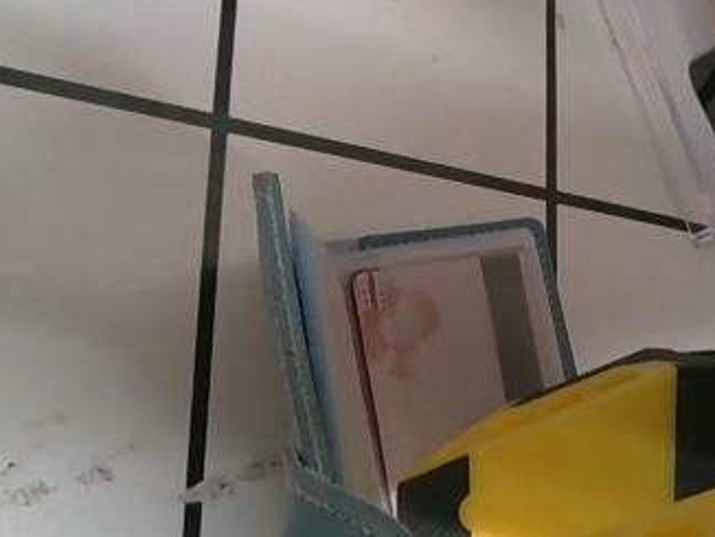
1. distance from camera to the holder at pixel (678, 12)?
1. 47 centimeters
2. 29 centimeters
2
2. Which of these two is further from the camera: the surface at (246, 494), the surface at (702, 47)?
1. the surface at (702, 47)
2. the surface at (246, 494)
1
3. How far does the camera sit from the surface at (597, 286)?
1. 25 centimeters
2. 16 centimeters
1
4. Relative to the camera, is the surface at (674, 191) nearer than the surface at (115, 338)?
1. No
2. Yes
1
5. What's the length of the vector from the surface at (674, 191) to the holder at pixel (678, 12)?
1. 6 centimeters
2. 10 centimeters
1
